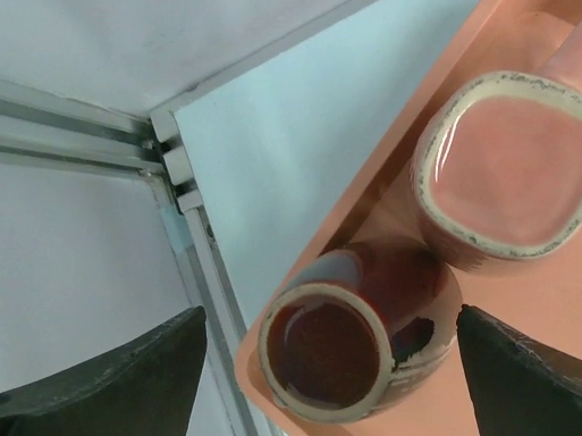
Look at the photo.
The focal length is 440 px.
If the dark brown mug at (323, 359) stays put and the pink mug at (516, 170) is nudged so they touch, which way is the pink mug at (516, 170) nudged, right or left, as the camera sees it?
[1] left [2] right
1

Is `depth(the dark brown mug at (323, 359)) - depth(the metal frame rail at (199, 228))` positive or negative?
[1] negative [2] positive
1

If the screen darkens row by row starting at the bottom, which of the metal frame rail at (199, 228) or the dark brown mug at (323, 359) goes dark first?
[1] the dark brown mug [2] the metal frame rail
1

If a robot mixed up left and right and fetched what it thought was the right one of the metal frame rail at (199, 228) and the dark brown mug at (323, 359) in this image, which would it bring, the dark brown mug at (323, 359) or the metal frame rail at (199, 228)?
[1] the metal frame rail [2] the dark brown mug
1

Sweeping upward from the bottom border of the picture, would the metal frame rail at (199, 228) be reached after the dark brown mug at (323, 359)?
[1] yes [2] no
1

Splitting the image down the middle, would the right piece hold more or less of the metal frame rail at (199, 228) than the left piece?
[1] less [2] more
1

